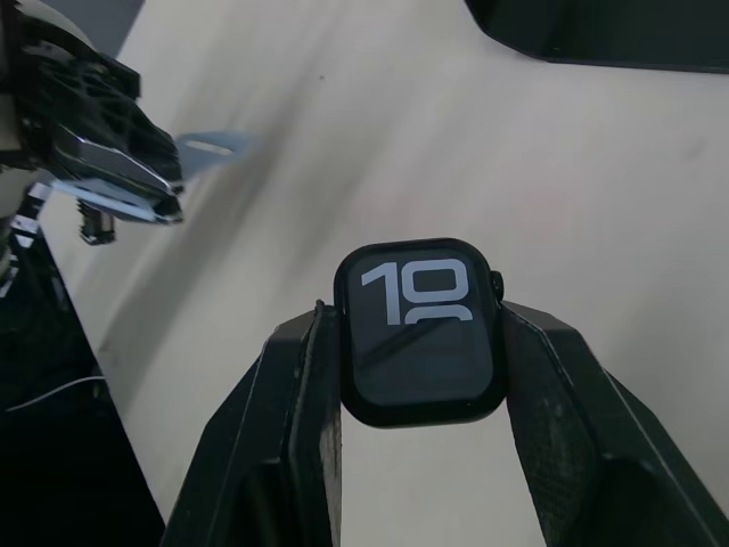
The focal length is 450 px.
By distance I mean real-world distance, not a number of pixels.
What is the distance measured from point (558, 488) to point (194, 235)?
30.3 cm

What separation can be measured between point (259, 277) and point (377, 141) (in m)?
0.103

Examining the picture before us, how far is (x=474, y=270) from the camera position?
98mm

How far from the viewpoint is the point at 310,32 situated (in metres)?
0.312

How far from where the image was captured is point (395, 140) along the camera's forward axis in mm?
233

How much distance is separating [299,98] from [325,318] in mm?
242

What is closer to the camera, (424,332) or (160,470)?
(424,332)

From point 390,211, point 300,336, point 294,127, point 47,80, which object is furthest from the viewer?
point 294,127

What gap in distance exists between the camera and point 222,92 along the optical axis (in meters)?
0.365

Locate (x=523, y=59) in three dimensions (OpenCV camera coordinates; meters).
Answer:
(0.072, -0.095, 0.202)

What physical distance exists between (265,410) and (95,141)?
103 millimetres

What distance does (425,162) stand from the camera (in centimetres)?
21.7

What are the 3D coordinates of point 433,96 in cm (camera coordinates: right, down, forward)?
(3.4, -8.7, 22.7)

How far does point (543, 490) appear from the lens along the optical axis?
72 mm

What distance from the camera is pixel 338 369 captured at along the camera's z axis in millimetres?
83

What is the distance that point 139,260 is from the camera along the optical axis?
1.188 feet

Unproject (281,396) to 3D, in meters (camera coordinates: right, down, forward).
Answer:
(-0.012, 0.018, 0.064)

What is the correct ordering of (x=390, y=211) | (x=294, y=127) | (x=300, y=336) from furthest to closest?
(x=294, y=127), (x=390, y=211), (x=300, y=336)

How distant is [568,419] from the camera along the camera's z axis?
6.3 cm

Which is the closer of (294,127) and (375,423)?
(375,423)

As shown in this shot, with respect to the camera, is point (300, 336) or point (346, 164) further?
point (346, 164)

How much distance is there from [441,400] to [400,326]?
0.055 ft

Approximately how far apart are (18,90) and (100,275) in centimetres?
29.9
